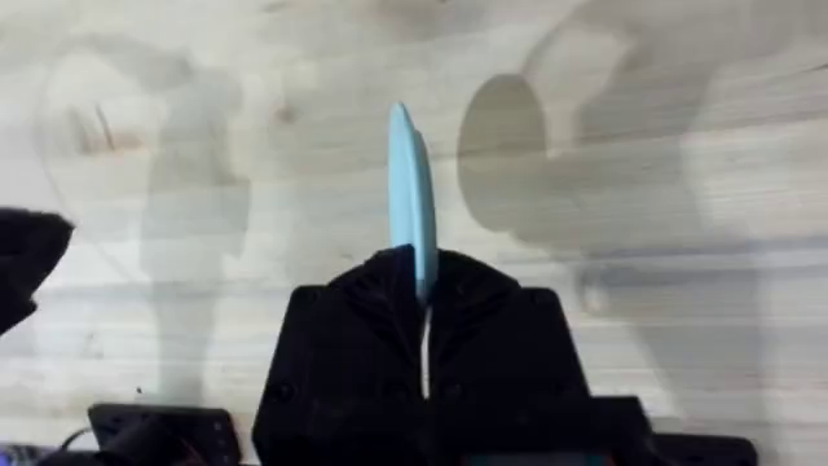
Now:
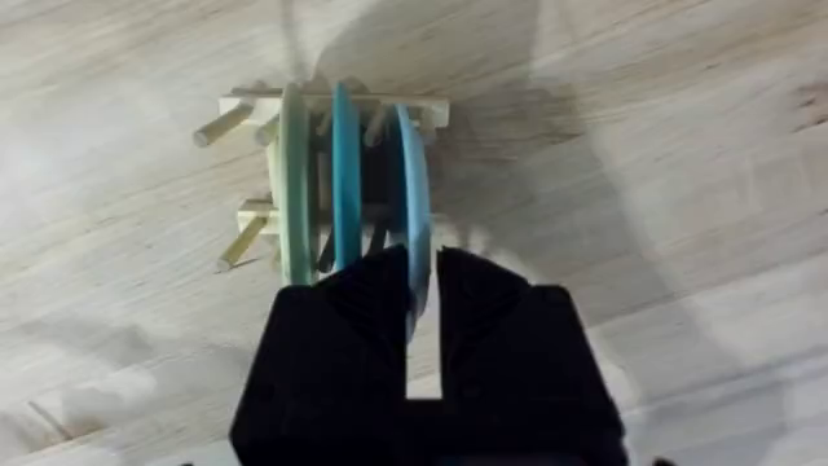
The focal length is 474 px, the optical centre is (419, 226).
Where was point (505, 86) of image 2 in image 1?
out of view
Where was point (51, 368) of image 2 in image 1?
[119, 76]
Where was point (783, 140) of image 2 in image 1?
out of view
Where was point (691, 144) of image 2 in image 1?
out of view
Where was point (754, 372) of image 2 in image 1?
[712, 249]
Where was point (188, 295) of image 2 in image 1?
[234, 31]
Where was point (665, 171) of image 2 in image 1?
out of view
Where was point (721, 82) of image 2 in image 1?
out of view
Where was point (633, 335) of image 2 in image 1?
[595, 170]
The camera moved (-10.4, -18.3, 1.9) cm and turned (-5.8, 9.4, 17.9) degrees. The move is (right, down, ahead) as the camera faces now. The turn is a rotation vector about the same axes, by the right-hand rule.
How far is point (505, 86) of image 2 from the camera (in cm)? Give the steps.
In image 1: out of view, so can't triangulate
Estimated depth ~ 26.9 cm
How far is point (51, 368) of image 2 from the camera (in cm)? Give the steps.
In image 1: (119, 76)
Lens distortion: small
Without the rotation = (119, 76) rotated by (5.8, -9.4, -17.9) degrees = (-62, 129)
Parallax in y = 129 - 368 = -239 px
Pixels from centre = 129 - 226 = -97 px
Depth = (focal length * move down - pixels from centre * move ahead) / parallax = (474 * (-18.3) - (-97) * 1.9) / (-239) = (-8674.2 - (-184.3)) / (-239) = -8489.9 / (-239) = 35.5 cm
